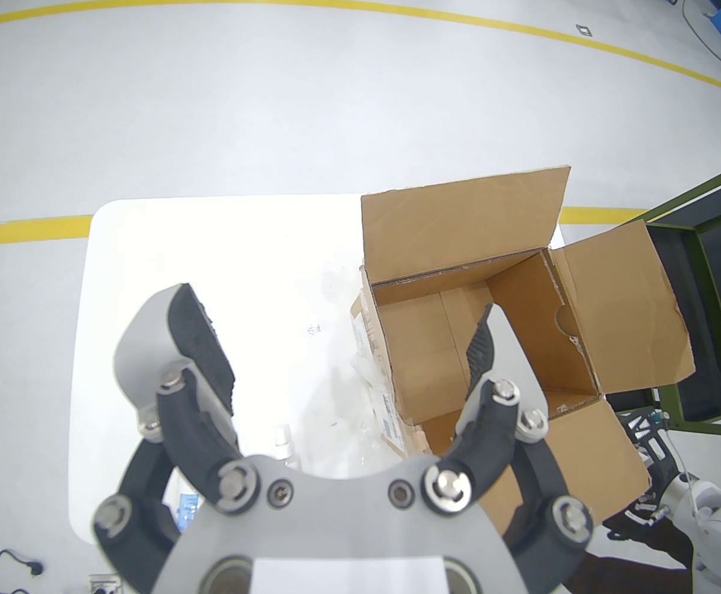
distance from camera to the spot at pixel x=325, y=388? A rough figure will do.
about 504 mm
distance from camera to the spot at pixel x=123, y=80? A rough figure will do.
about 1281 mm
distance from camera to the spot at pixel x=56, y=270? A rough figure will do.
about 1035 mm
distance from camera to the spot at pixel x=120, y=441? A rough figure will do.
about 422 mm
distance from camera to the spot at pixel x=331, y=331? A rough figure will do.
about 528 mm
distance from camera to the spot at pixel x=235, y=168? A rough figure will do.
about 1280 mm
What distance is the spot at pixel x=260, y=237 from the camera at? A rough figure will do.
about 543 mm
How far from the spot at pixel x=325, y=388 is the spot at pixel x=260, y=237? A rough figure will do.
about 311 mm
